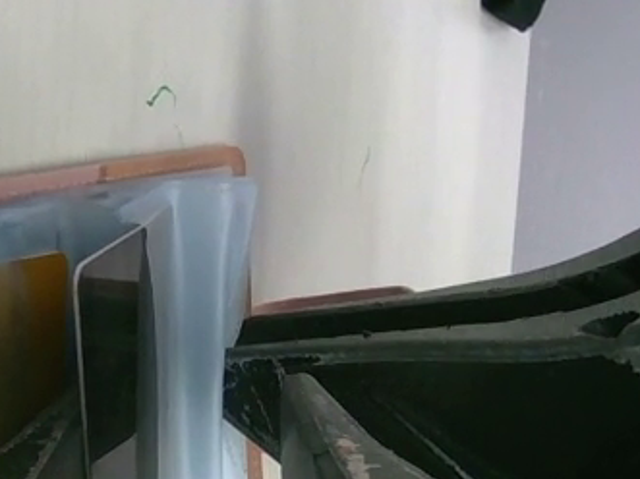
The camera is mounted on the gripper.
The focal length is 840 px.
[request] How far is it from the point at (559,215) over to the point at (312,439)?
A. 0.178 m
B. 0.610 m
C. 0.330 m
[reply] B. 0.610 m
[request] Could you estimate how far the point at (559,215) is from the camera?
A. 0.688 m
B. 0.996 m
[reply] A. 0.688 m
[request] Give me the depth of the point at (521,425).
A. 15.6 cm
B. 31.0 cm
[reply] A. 15.6 cm
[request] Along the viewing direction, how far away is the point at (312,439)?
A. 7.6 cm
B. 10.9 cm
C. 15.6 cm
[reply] B. 10.9 cm
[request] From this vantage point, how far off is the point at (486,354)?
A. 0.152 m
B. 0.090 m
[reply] A. 0.152 m
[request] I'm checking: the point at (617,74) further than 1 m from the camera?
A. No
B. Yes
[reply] A. No
